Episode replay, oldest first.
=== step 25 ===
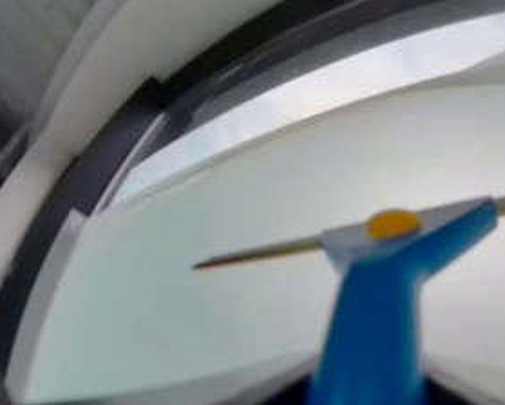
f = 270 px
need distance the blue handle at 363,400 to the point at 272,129 11.5 inches.
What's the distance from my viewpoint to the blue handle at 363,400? 2.2 inches.
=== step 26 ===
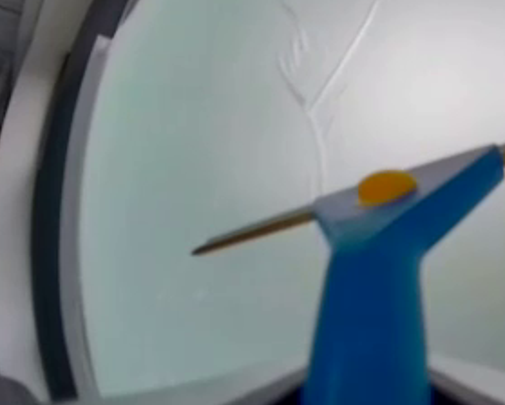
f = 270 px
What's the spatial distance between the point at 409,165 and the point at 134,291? 15.2 inches.
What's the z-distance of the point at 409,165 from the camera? 4.7 inches.
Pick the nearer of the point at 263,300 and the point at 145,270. The point at 263,300.
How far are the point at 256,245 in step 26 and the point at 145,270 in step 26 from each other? 8.4 inches.
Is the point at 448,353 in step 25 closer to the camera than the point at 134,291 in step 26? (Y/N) Y.
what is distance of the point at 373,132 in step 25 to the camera 7.9 inches.
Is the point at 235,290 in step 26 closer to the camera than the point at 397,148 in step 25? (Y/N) N.
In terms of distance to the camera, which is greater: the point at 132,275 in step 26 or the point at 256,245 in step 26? The point at 132,275 in step 26.
